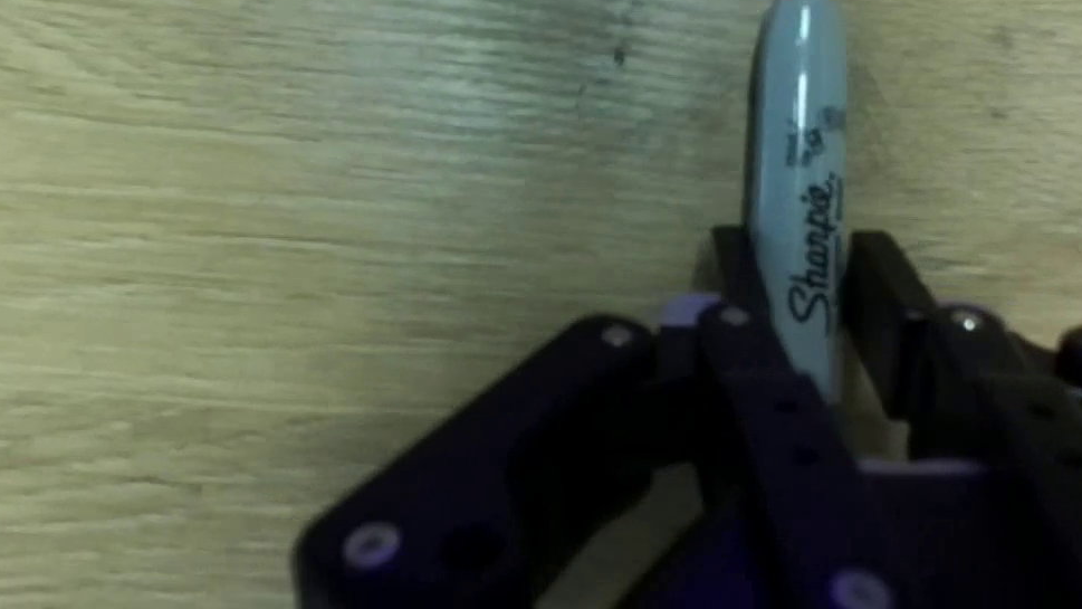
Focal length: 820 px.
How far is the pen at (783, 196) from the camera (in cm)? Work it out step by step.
Actual size: about 2.0 cm
Opposite edges: (746, 196), (843, 196)
Size in the image = 843 - 746 = 97 px
Distance = focal length * actual size / size in the image = 820 * 2.0 / 97 = 16.9 cm
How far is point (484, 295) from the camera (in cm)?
18.6
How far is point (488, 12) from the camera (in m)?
0.19
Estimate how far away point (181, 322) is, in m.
0.18
